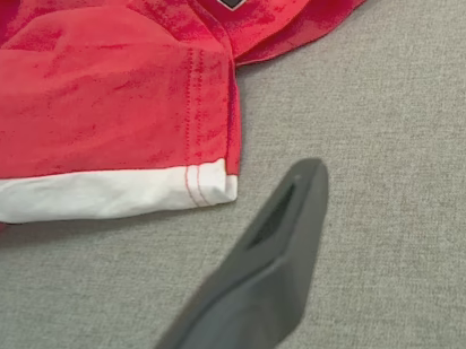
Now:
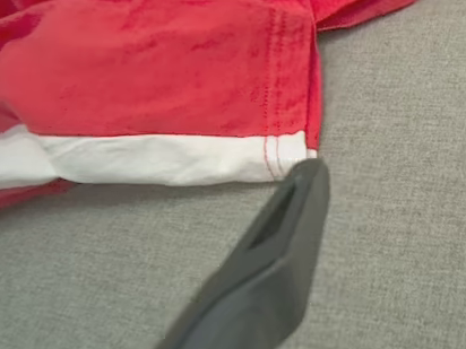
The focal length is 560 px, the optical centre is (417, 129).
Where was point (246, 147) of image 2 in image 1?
[168, 177]
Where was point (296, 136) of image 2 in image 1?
[217, 163]
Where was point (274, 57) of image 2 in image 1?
[193, 92]
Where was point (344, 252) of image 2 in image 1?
hidden
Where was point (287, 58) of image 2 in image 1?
[206, 92]
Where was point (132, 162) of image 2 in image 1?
[61, 199]
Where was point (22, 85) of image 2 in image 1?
out of view
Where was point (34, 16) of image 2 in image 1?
out of view
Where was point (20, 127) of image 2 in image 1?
out of view
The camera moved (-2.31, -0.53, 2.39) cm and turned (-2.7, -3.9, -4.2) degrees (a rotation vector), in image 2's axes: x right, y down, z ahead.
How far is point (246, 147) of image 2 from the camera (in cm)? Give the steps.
Same point in image 1: (168, 177)
Lens distortion: small
Corrected for the turn = (168, 177) rotated by (2.7, 3.9, 4.2) degrees = (211, 133)
Shift in x = 211 - 246 = -35 px
Pixels from centre = 211 - 417 = -206 px
Depth = (focal length * move right - pixels from centre * move ahead) / shift = (560 * (-2.31) - (-206) * 2.39) / (-35) = (-1293.6 - (-492.34)) / (-35) = -801.26 / (-35) = 22.9 cm
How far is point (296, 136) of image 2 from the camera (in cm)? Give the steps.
Same point in image 1: (217, 163)
Lens distortion: small
Corrected for the turn = (217, 163) rotated by (2.7, 3.9, 4.2) degrees = (258, 123)
Shift in x = 258 - 296 = -38 px
Pixels from centre = 258 - 417 = -159 px
Depth = (focal length * move right - pixels from centre * move ahead) / shift = (560 * (-2.31) - (-159) * 2.39) / (-38) = (-1293.6 - (-380.01)) / (-38) = -913.59 / (-38) = 24.0 cm
